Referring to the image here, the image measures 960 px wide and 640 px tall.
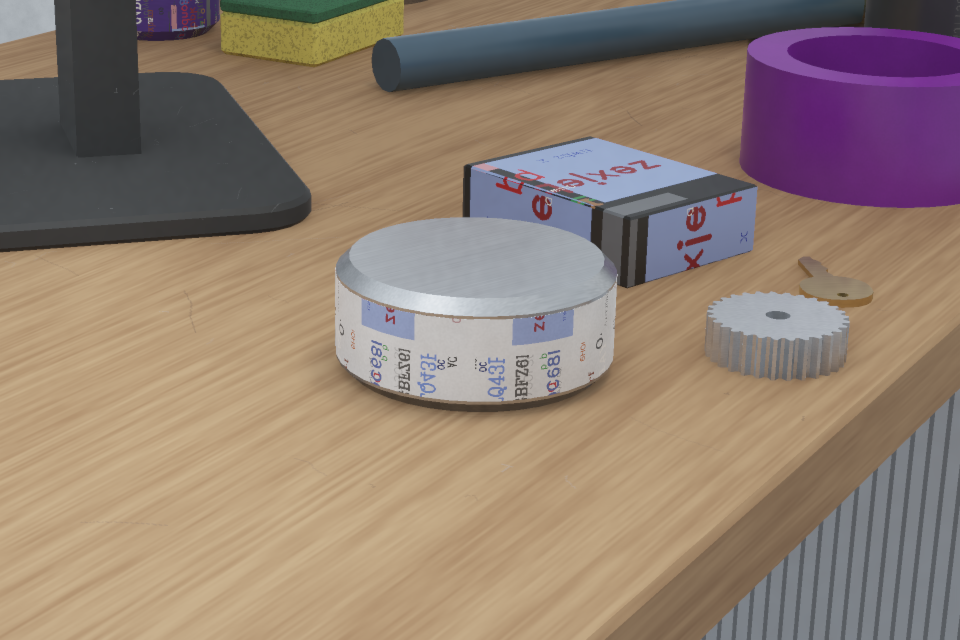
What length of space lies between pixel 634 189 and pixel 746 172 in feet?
0.418

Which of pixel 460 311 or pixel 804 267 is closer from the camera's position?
pixel 460 311

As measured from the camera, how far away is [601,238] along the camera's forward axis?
696 millimetres

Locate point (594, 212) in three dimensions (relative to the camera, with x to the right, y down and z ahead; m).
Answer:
(0.039, -0.037, 0.696)

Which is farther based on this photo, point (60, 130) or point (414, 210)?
point (60, 130)

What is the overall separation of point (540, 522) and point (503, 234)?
5.37 inches

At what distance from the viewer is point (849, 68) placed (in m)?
0.864

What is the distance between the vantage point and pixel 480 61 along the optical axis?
3.133 ft

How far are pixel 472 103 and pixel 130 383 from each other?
14.22 inches

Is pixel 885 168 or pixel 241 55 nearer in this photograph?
pixel 885 168

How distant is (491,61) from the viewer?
959mm

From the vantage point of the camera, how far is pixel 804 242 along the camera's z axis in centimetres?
74.6

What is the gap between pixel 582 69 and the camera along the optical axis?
0.998 meters

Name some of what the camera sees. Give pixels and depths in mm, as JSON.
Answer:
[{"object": "gear", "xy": [776, 336], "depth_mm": 615}, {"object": "box", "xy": [619, 204], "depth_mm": 698}]

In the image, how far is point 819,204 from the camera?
0.791 meters

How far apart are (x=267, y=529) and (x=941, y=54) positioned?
17.55 inches

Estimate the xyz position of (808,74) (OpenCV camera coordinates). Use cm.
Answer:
(12.8, -9.5, 78.9)

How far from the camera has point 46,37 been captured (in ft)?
3.404
